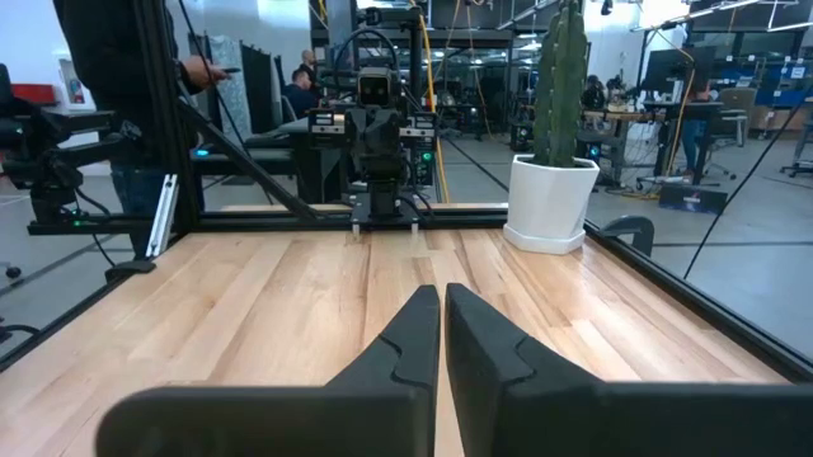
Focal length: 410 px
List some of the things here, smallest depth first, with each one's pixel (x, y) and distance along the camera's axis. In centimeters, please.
green cactus: [563, 61]; 59.5 cm
white hexagonal pot: [548, 206]; 63.1 cm
black computer monitor: [663, 67]; 431.3 cm
office chair: [800, 165]; 538.9 cm

